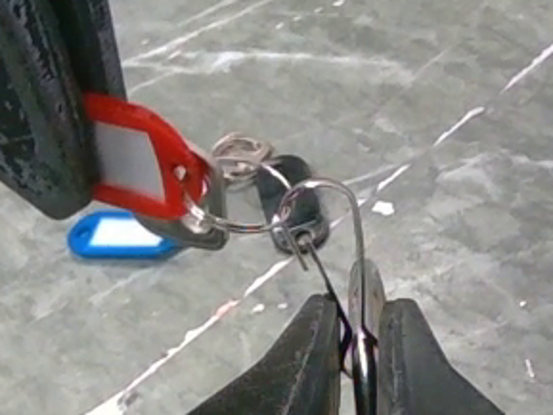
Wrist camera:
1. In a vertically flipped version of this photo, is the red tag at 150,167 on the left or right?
left
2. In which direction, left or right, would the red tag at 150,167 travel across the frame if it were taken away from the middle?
left
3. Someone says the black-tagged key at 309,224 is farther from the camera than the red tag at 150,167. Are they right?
yes
